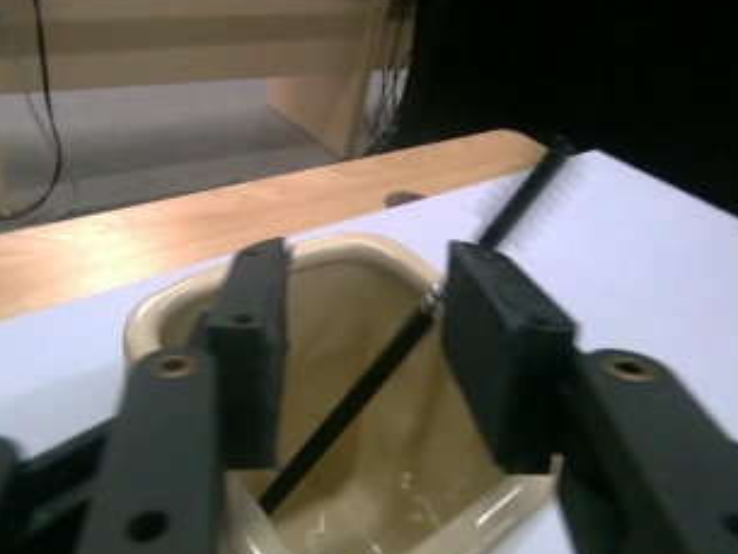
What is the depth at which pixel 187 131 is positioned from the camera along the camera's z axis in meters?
1.96

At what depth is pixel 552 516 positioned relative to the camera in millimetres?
218

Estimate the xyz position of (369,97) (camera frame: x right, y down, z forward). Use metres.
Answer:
(-0.004, -0.635, 1.873)

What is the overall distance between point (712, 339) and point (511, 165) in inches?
9.89

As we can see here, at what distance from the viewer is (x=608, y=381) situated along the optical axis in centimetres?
7.1

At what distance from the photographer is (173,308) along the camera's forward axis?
112 millimetres

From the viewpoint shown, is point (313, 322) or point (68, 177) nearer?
point (313, 322)

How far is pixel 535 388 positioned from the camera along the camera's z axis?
0.260ft

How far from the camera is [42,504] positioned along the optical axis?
5.9 centimetres

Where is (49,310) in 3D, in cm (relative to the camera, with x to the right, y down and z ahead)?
(-15.7, 1.7, 24.2)

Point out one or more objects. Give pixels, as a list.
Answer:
- thin black brush (371, 376)

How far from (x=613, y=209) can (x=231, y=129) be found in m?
1.84

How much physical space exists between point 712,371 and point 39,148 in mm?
1938

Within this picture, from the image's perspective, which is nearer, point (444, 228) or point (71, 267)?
point (71, 267)

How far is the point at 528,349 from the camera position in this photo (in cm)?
7.8

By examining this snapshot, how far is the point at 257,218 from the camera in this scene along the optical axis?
377 mm

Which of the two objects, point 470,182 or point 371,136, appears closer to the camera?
point 470,182

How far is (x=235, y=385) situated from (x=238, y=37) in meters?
1.63
